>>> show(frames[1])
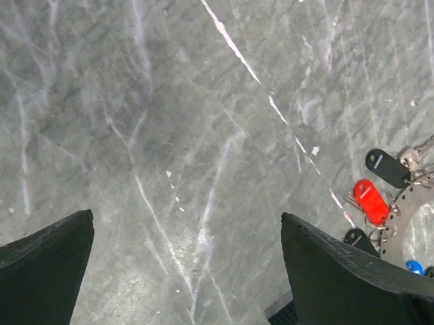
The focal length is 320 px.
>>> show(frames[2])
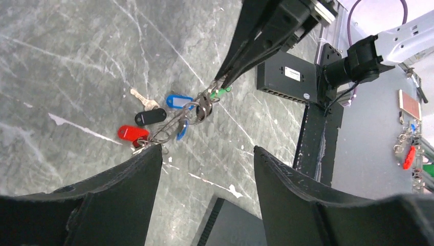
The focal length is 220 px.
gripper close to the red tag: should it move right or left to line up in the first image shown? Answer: Right
